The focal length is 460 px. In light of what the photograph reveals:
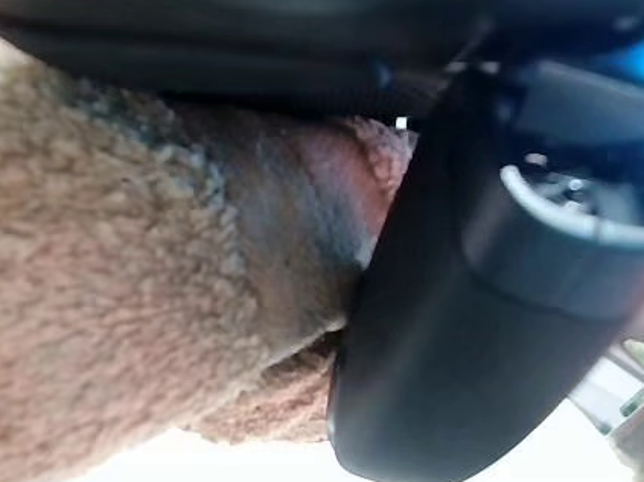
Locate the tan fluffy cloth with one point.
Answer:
(28, 301)

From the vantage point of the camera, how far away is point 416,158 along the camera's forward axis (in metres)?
0.066

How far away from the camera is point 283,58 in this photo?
0.058 m

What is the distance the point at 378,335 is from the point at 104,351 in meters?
0.040

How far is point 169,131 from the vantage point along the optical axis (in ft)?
0.213

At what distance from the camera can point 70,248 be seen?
0.062 m

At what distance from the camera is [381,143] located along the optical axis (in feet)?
0.286

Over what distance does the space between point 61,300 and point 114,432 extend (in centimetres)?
2.3

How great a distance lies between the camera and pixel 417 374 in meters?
0.066

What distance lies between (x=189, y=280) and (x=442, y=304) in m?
0.036

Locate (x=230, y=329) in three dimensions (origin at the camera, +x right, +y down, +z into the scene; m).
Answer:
(-0.014, 0.014, 0.073)

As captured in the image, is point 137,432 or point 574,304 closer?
point 574,304

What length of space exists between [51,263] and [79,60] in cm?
2.7

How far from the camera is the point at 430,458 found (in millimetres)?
73

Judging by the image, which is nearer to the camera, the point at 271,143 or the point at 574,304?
the point at 574,304

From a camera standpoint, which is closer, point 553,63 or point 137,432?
point 553,63

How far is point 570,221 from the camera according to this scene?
0.153ft

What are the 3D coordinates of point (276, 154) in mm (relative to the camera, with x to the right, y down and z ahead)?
(-7, -14, 74)
